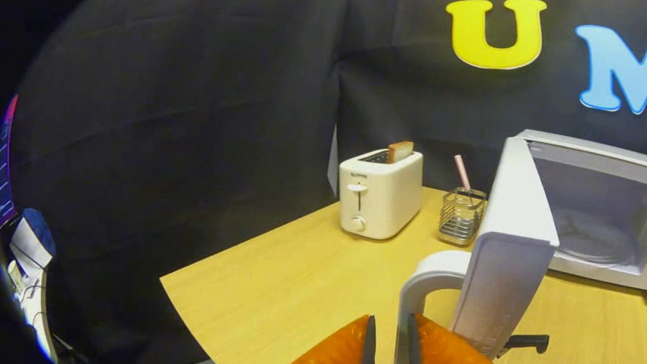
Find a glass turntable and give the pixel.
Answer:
[593, 246]

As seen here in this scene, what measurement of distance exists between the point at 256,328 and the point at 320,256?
0.203 metres

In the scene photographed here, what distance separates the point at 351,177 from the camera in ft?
1.603

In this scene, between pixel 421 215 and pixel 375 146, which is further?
pixel 375 146

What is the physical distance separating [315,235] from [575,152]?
0.510 metres

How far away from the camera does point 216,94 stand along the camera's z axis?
0.754 m

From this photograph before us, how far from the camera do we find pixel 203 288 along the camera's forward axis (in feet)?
1.358

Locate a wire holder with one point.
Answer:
[463, 216]

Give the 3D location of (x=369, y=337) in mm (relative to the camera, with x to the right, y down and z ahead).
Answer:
(17, 79, 102)

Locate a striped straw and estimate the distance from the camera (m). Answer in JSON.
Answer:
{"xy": [463, 174], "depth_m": 0.533}

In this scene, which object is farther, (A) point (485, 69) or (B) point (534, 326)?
(A) point (485, 69)

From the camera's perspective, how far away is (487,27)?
0.577 meters

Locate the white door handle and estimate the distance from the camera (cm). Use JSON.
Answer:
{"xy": [411, 308], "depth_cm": 12.4}

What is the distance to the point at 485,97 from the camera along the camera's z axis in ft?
2.099

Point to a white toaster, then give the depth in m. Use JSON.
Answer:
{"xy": [380, 193], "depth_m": 0.474}

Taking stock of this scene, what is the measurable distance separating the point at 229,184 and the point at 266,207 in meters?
0.172

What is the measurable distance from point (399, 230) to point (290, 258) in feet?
0.765

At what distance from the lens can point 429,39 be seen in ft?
2.383

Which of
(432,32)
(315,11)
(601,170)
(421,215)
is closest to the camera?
(601,170)

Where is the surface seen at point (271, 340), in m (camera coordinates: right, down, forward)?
(-0.081, 0.224, 0.292)

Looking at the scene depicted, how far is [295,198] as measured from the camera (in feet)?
3.326

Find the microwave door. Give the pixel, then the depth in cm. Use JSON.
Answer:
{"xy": [510, 242], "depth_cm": 7.7}

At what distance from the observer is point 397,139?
88.8 cm
